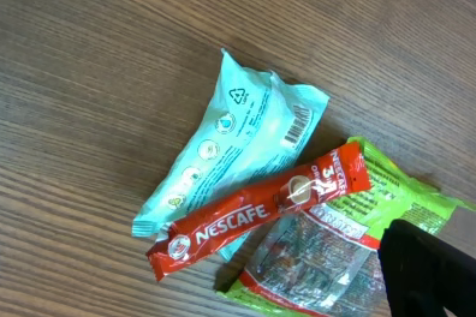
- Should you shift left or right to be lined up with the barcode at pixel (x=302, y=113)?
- Should be right.
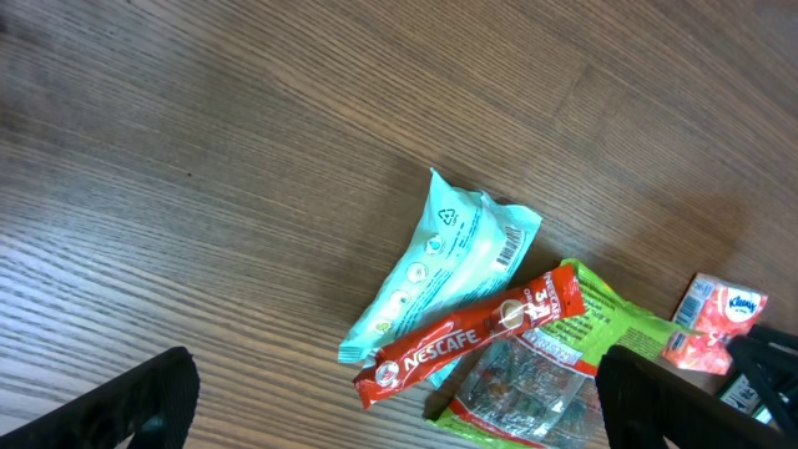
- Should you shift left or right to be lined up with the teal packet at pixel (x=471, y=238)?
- Should be right.
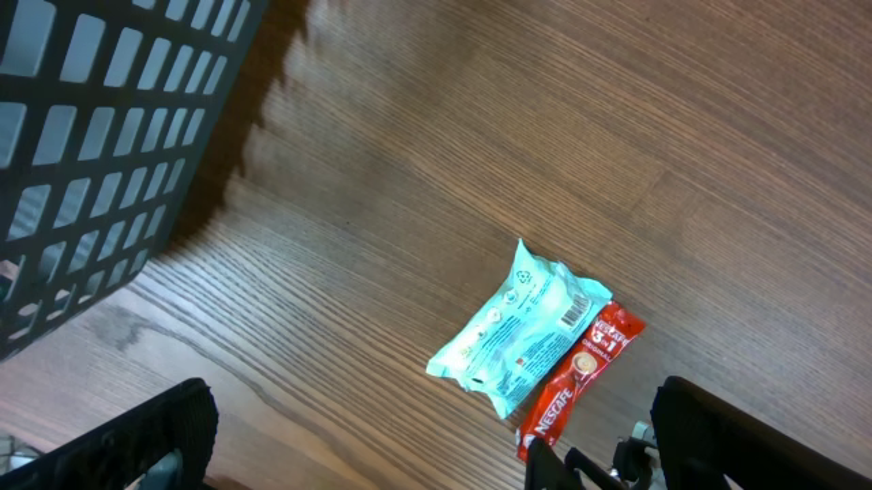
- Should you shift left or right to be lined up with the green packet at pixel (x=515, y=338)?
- Should be right.
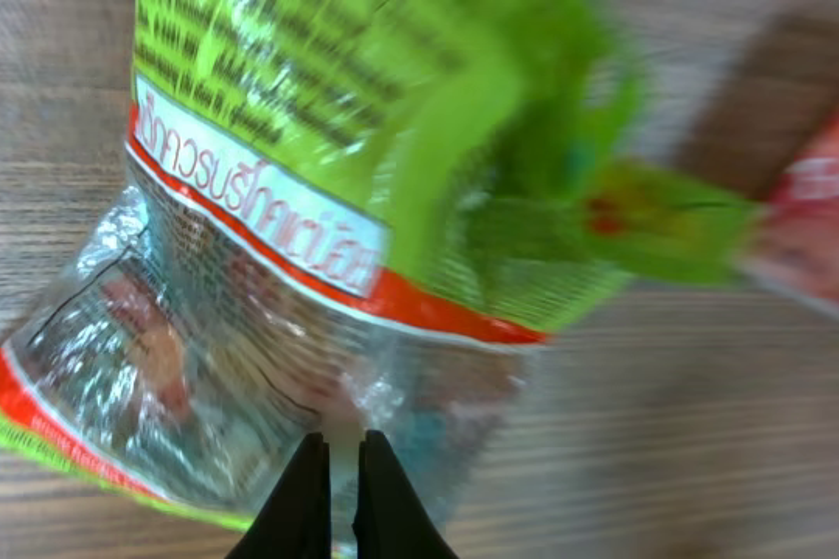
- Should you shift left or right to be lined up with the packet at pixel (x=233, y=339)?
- Should be left.
